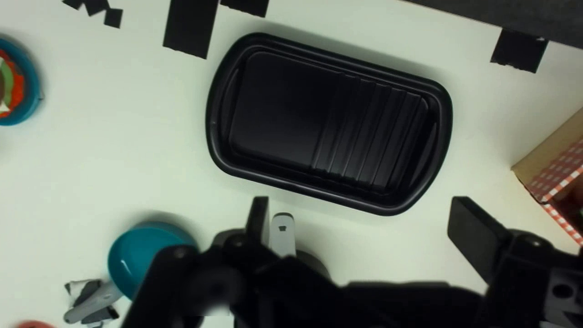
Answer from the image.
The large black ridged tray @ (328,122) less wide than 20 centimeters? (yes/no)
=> yes
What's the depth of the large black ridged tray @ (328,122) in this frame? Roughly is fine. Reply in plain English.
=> From where the picture was taken, the large black ridged tray @ (328,122) is about 37 centimeters away.
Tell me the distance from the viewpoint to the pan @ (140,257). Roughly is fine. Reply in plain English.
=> The z-distance from the camera to the pan @ (140,257) is 44 centimeters.
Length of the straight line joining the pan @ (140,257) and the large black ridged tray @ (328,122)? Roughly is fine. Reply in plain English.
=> The distance of the pan @ (140,257) from the large black ridged tray @ (328,122) is about 30 centimeters.
